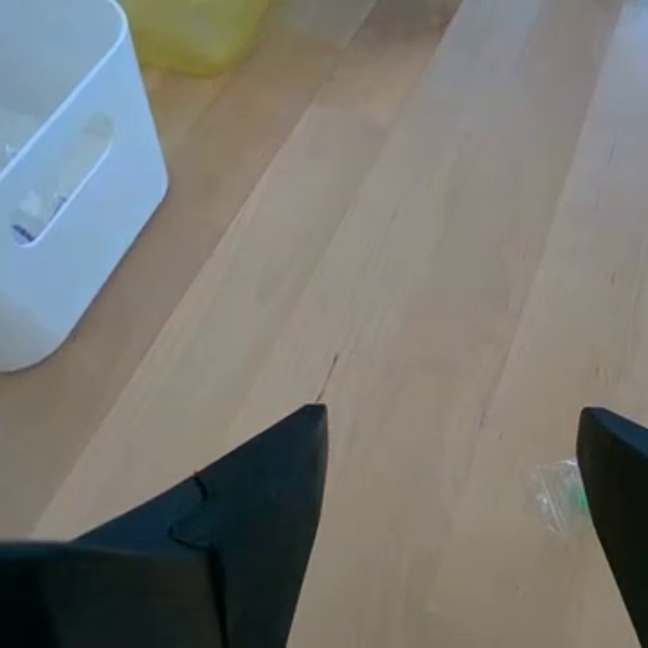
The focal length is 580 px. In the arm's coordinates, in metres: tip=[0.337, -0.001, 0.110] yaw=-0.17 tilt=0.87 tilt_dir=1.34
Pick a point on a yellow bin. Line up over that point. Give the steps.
Yellow bin: at (195, 35)
Spot straight below the gripper: (403, 543)
Error right in the image ≈ -0.110 m
Error up in the image ≈ 0.245 m
Image right, in the arm's axes = (cos(yaw), sin(yaw)) = (cos(-0.17), sin(-0.17)) = (0.986, -0.169)
Image up, in the arm's axes = (-sin(yaw), cos(yaw)) = (0.169, 0.986)
Move = error right × image right + error up × image up = -0.110 × (0.986, -0.169) + 0.245 × (0.169, 0.986) = (-0.067, 0.260) m
New position = tip + move = (0.337, -0.001) + (-0.067, 0.260) = (0.270, 0.259) m
Length of the move = √((-0.067)² + 0.260²) = 0.268 m
Lined up before the move (within 0.02 m)? 0.268 ≥ 0.02, so no
